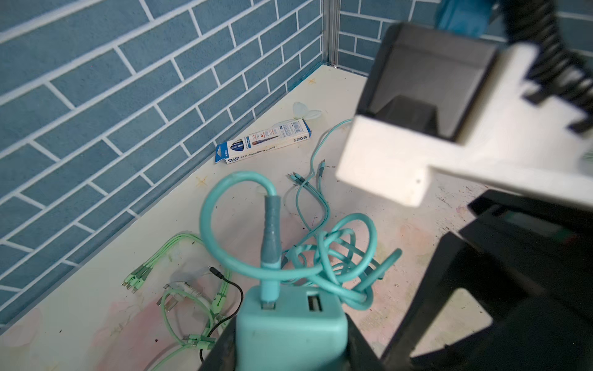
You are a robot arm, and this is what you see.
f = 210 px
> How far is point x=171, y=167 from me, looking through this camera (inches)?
17.0 inches
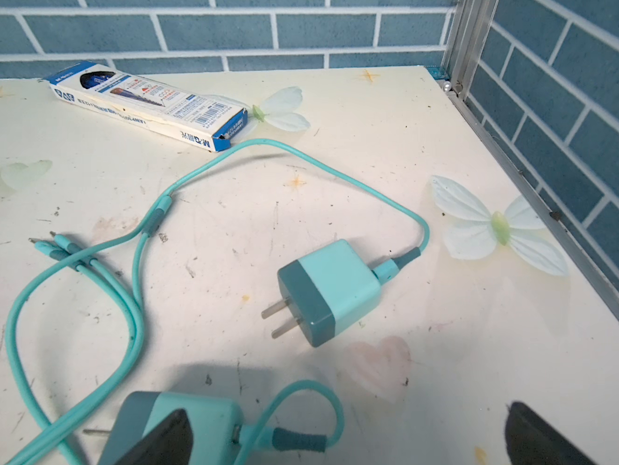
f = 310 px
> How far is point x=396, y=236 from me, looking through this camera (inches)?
8.7 inches
